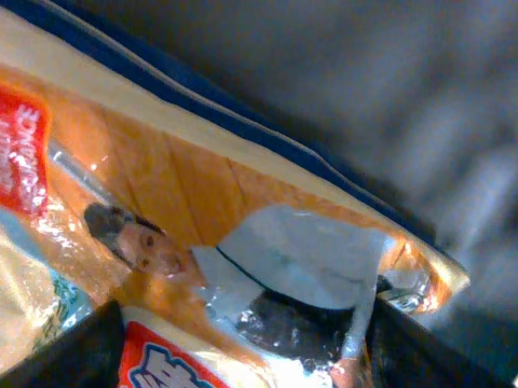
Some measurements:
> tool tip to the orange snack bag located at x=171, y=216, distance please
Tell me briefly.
Close to 3.8 cm.
